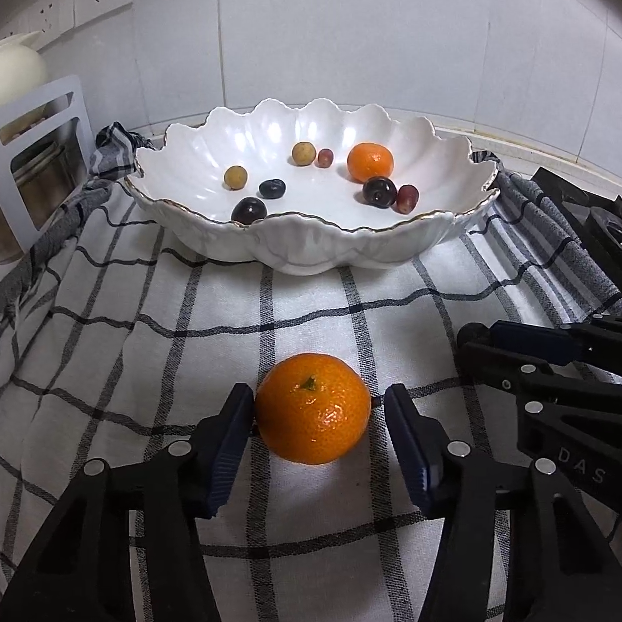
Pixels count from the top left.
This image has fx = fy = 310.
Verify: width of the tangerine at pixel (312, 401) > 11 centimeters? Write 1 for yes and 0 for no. 0
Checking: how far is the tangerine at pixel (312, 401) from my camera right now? From where the picture was taken, the tangerine at pixel (312, 401) is about 10.9 centimeters away.
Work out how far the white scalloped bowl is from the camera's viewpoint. The white scalloped bowl is at a depth of 12.2 centimeters.
